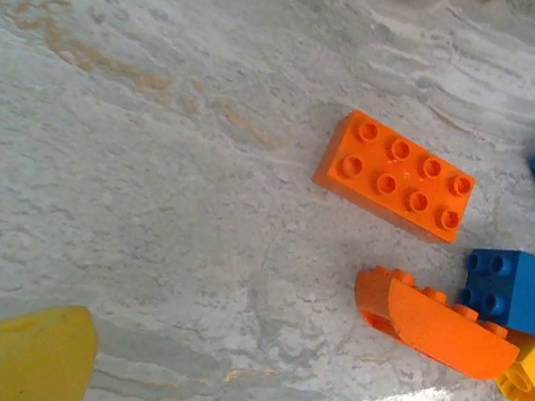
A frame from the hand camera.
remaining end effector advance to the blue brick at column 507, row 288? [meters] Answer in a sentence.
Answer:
Looking down the gripper's axis, the fingertips are behind the blue brick at column 507, row 288 by 0.075m.
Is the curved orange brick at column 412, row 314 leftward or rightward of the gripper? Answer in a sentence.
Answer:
To center on the curved orange brick at column 412, row 314, the arm must translate right.
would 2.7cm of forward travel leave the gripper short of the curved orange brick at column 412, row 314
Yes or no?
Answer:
Yes
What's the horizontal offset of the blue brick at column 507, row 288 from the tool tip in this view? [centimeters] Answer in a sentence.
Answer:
Compared with the fingertips, the blue brick at column 507, row 288 sits off to the side by 7.9cm to the right.
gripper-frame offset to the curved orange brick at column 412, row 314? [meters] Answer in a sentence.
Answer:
Measured from the fingertips in the gripper frame, the curved orange brick at column 412, row 314 lies 0.036m to the right, 0.049m down and 0.056m forward.
